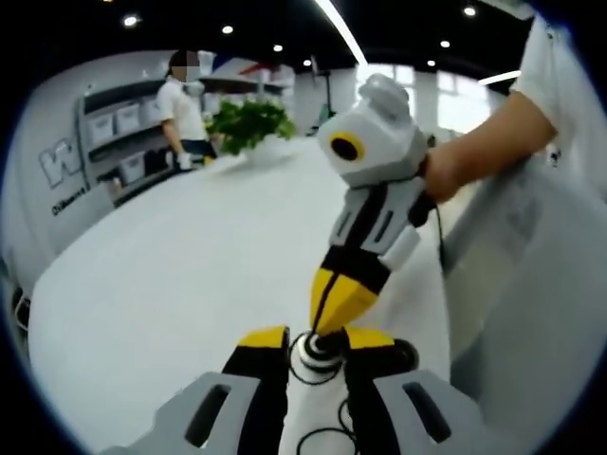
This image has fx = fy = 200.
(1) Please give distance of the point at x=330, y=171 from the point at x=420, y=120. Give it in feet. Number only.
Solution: 15.5
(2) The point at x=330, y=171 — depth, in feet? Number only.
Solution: 2.1
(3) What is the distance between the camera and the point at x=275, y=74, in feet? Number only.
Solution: 10.0
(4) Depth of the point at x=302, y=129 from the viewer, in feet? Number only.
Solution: 14.9
